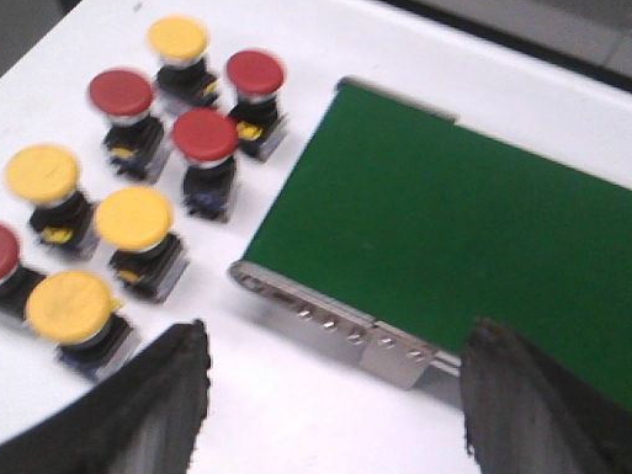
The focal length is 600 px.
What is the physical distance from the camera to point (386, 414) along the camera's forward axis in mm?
353

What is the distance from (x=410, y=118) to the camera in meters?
0.375

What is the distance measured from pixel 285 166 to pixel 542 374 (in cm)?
34.9

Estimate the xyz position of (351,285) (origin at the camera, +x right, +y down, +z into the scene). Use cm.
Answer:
(1.9, 2.5, 31.5)

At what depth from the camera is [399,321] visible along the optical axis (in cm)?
30.7

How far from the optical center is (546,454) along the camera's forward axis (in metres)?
0.086

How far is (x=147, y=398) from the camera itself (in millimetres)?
91

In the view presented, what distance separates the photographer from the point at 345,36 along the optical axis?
504mm

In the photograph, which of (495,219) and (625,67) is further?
(625,67)

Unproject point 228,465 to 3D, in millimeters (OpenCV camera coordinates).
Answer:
(-47, 124, 333)

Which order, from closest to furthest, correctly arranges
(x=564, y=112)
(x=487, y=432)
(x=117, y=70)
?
(x=487, y=432) → (x=117, y=70) → (x=564, y=112)

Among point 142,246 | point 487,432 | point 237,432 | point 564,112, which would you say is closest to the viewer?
point 487,432

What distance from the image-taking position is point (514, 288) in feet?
1.058

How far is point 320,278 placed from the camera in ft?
1.034

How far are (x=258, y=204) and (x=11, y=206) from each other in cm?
15.7

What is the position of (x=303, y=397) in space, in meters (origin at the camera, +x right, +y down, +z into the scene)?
(-0.007, 0.093, 0.354)

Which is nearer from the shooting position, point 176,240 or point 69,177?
point 69,177

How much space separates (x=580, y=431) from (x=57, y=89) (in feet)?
1.496

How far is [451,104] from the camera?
1.558 ft

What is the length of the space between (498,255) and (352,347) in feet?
0.344

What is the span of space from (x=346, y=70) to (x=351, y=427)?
27.9 centimetres

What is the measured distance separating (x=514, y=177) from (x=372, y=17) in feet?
0.768

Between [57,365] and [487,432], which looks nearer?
[487,432]
